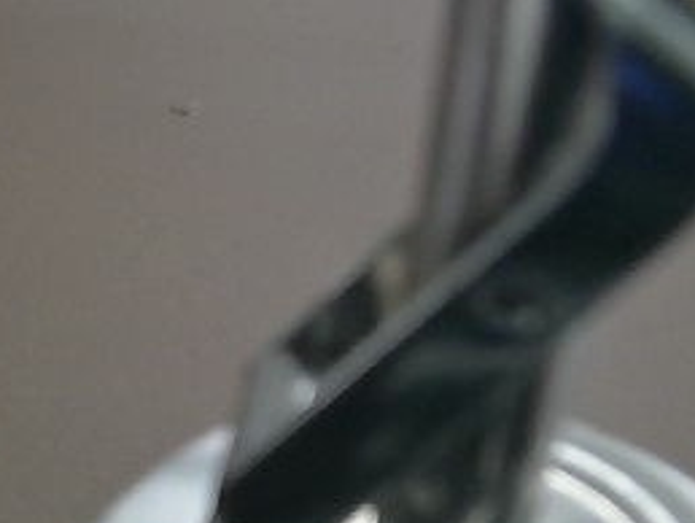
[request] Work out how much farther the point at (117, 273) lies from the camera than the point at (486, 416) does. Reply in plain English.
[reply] The range offset of the point at (117, 273) beyond the point at (486, 416) is 27.0 centimeters.
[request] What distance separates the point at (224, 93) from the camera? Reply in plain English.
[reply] The depth of the point at (224, 93) is 49.7 centimeters.
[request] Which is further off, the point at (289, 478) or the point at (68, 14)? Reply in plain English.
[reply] Comparing the point at (68, 14) and the point at (289, 478), the more distant object is the point at (68, 14).
